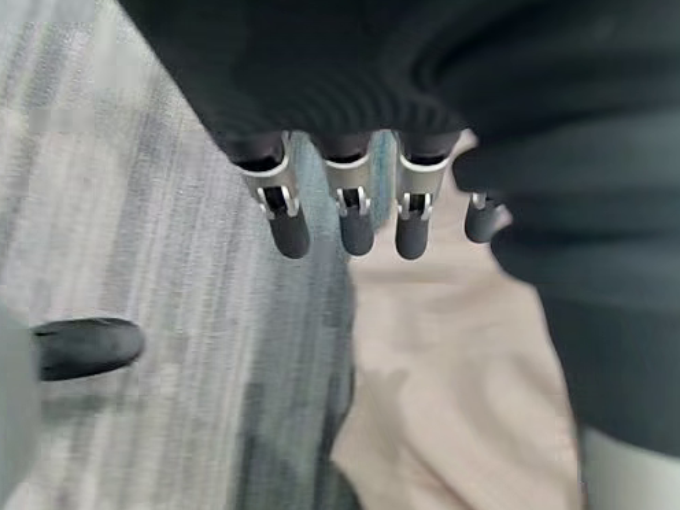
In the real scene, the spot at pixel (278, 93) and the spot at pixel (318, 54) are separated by 0.6in, point to point.
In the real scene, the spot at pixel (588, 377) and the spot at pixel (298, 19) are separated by 2.8in, point to point.
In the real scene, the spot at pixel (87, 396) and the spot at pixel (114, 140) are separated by 12.2in, point to point.
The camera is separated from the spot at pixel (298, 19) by 2.5in.
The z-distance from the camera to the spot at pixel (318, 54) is 2.7in.
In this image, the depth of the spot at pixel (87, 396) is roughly 19.5in.
